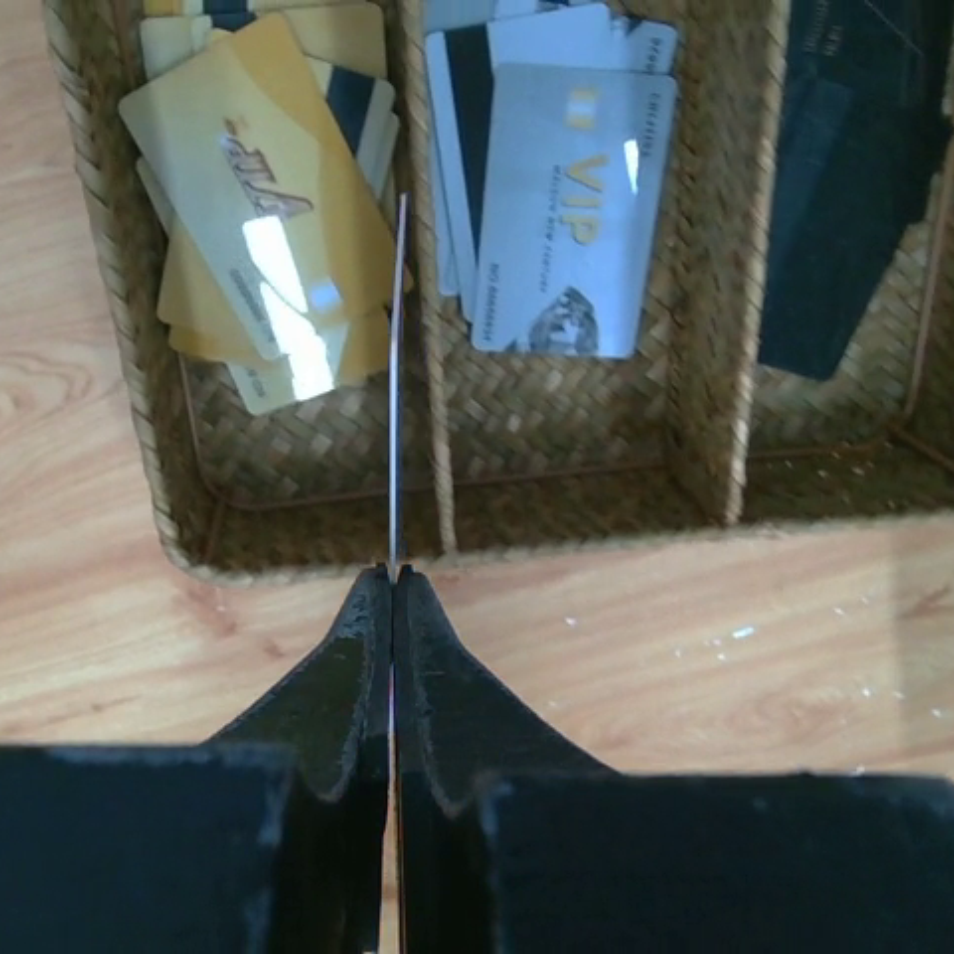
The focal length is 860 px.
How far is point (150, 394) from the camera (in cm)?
23.6
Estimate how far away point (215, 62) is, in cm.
23.8
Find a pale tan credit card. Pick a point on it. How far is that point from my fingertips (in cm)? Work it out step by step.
Where the fingertips would meet: at (395, 586), depth ≈ 14.9 cm
Pale tan credit card: at (231, 124), depth ≈ 24.4 cm
Forward = object depth - fingertip depth = 24.4 - 14.9 = 9.5 cm
Right of the fingertips ≈ -4.8 cm
Down from the fingertips ≈ -12.1 cm
Straight-line distance = sqrt(forward^2 + right^2 + down^2) = sqrt(9.5^2 + (-4.8)^2 + (-12.1)^2) = 16.1 cm
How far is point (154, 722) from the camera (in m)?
0.348
